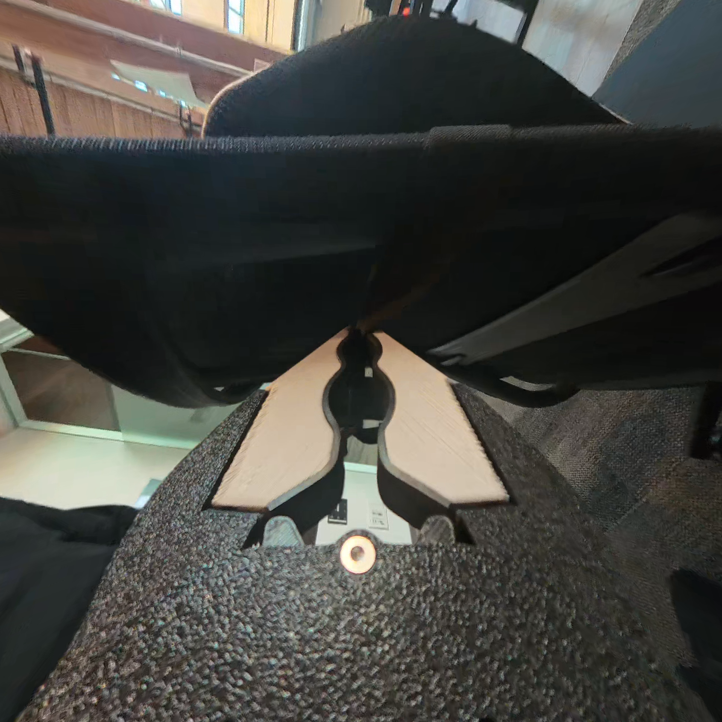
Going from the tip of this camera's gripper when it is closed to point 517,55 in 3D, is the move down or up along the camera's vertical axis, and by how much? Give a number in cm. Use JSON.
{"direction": "up", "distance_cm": 15.5}

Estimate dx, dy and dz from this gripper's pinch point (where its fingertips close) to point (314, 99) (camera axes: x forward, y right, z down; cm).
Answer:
(0.6, -2.4, -12.3)

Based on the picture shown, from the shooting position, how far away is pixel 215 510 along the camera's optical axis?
6.2 centimetres

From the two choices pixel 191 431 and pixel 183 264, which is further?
pixel 191 431

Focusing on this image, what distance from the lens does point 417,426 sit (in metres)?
0.083

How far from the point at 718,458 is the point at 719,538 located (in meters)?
0.152

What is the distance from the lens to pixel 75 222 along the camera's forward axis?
9.5 cm

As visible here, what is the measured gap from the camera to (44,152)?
0.083 meters

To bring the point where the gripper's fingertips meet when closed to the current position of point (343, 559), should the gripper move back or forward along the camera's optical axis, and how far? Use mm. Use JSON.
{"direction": "back", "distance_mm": 102}

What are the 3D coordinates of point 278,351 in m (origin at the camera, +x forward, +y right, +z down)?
(0.220, -0.060, -0.007)

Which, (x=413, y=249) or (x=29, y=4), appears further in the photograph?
(x=29, y=4)

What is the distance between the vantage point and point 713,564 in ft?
1.892

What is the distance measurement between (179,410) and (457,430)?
2027 mm

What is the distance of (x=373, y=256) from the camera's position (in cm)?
13.0

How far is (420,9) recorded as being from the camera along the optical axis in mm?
1917

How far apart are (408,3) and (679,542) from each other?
8.818 ft

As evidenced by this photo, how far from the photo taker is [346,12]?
4129 mm

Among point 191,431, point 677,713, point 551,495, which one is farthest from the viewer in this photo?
point 191,431

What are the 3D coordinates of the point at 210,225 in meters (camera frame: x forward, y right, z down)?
(0.106, -0.053, -0.047)

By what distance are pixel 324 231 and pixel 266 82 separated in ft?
0.352

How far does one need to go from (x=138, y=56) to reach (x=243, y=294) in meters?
1.337

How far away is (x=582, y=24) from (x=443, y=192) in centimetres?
190.7

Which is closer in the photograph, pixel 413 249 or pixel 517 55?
pixel 413 249

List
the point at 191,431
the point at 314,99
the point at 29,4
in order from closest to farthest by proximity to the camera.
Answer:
the point at 314,99 < the point at 29,4 < the point at 191,431

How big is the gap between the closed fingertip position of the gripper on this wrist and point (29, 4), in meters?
1.553

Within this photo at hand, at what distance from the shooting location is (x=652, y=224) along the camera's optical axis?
7.40 inches

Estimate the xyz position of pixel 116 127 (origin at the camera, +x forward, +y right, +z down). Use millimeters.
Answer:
(3632, -2928, -2802)
